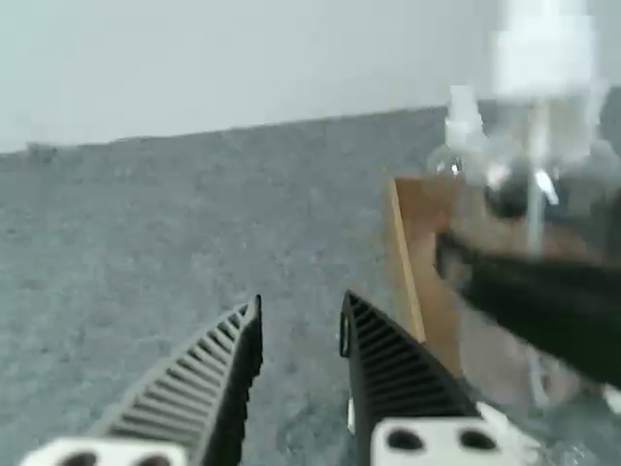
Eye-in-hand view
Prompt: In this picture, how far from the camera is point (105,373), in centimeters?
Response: 34.3 cm.

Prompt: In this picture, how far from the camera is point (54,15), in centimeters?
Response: 47.9 cm.

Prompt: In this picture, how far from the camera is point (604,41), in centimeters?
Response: 56.9 cm.

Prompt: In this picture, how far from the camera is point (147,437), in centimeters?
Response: 7.7 cm.

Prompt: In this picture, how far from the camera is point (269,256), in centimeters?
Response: 41.7 cm.

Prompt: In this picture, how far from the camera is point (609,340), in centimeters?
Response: 9.3 cm.

